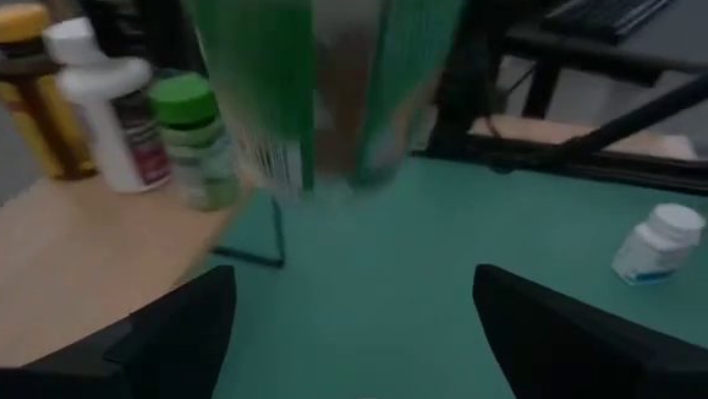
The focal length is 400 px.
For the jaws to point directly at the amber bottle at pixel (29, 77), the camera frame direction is up.
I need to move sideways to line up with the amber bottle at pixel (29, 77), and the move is twenty-three centimetres to the left.
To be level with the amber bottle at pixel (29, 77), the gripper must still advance twenty-two centimetres.
